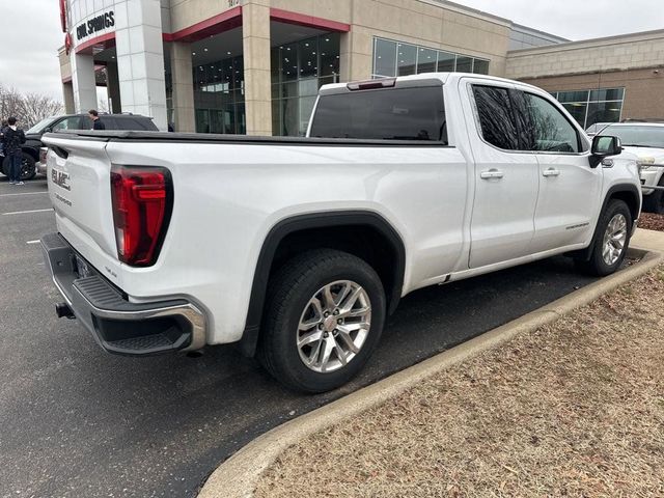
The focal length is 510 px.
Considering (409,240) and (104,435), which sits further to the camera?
(409,240)

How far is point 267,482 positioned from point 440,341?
2056 mm

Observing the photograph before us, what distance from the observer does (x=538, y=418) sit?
105 inches

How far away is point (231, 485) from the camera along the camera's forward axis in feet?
7.04

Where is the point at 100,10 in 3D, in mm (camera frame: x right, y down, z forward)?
(-10885, -11178, 24031)

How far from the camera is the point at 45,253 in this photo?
3389 millimetres

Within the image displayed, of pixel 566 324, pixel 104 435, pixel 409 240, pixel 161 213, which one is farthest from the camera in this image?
pixel 566 324

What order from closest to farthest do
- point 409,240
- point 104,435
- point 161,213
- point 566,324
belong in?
point 161,213
point 104,435
point 409,240
point 566,324

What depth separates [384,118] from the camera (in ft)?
13.4

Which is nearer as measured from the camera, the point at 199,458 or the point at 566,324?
the point at 199,458

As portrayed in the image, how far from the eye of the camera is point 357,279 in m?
2.99

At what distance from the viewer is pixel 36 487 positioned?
7.61 ft

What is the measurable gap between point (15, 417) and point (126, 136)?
5.81 ft

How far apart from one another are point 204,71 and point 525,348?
33.1m

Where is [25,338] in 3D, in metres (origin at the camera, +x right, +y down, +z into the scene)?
(-2.34, 0.69, 3.91)

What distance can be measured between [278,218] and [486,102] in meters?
2.14

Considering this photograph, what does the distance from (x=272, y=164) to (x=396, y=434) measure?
1461 millimetres

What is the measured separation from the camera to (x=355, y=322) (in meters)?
3.13

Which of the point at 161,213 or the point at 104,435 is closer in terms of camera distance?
the point at 161,213

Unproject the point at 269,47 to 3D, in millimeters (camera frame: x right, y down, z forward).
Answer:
(-2456, -7896, 20031)

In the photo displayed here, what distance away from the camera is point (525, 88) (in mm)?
4246

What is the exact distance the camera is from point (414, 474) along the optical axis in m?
2.23

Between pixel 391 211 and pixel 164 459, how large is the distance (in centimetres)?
182
